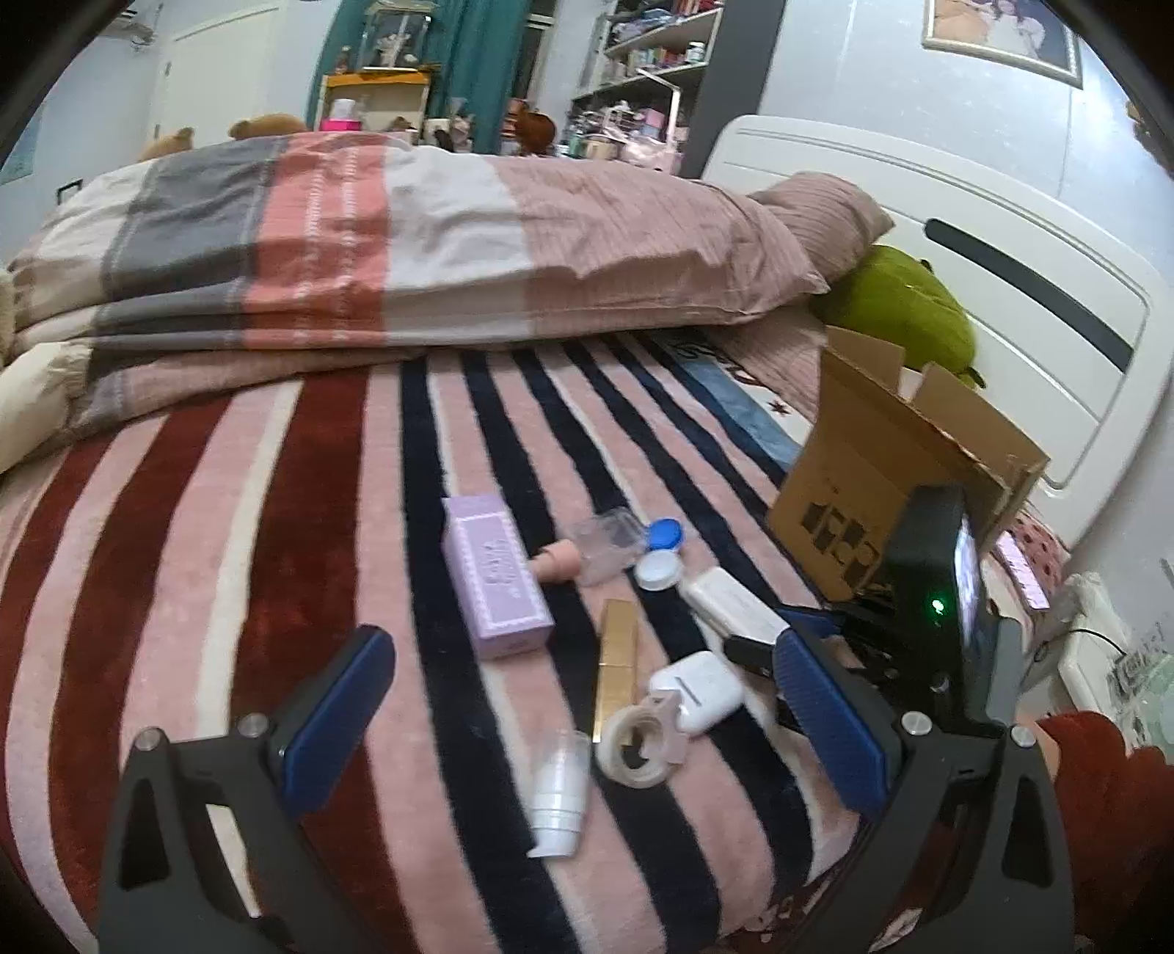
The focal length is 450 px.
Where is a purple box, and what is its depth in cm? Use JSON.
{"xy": [503, 607], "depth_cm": 22.0}
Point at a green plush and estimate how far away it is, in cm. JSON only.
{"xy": [890, 299], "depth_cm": 58.0}
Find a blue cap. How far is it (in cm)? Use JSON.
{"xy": [666, 534], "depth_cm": 30.5}
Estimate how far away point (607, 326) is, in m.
0.52
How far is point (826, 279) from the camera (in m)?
0.61
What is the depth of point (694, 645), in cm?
25.6
